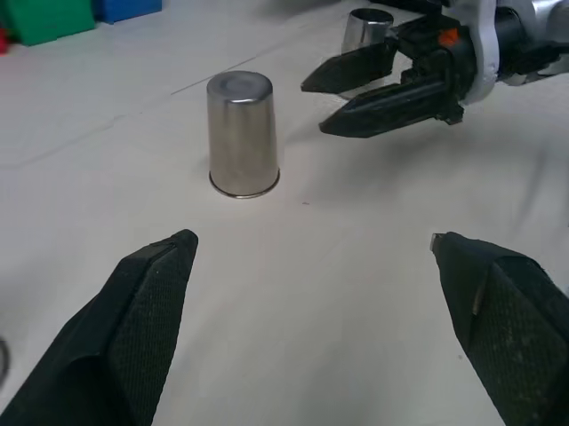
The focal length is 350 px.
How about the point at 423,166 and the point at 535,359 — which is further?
the point at 423,166

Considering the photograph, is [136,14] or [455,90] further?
[136,14]

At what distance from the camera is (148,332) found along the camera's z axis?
0.226 ft

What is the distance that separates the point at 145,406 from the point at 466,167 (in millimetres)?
319

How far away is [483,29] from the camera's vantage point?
0.208 metres

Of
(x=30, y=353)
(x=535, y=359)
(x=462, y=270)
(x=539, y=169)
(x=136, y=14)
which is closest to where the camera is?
(x=535, y=359)

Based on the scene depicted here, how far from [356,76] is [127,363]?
0.276 metres

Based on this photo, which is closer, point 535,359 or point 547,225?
point 535,359

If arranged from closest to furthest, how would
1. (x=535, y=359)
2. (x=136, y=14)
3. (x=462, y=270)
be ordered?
(x=535, y=359), (x=462, y=270), (x=136, y=14)

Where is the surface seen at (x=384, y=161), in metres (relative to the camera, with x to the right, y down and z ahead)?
(0.089, -0.047, 0.312)

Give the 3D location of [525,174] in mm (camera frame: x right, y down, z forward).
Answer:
(216, -36, 310)

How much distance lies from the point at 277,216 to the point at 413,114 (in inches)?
4.66

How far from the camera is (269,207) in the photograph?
10.81 inches

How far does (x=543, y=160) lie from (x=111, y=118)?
16.65 inches

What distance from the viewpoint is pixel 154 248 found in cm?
8.3

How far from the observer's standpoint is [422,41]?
23.3 centimetres

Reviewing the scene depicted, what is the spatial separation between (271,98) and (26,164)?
22.5cm

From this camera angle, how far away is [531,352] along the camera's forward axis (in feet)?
0.204

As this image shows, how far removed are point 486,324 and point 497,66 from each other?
0.201 metres

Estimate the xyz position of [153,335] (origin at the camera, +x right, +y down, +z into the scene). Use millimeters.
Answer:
(-27, 25, 71)

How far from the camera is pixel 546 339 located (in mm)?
59

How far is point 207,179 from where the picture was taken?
11.62 inches

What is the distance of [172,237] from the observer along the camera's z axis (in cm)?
9.5
